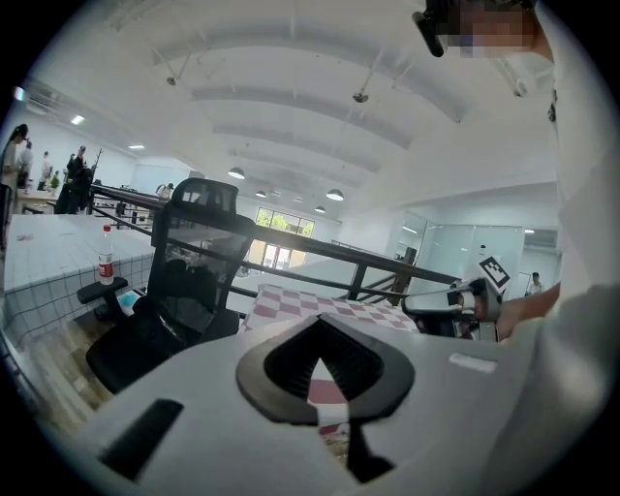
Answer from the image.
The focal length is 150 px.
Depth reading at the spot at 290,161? 4.39 meters
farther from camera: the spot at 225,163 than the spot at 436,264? yes
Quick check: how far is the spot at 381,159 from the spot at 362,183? 1.32 meters
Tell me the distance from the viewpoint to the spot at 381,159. 3.49 meters
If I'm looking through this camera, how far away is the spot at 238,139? 3.52 meters
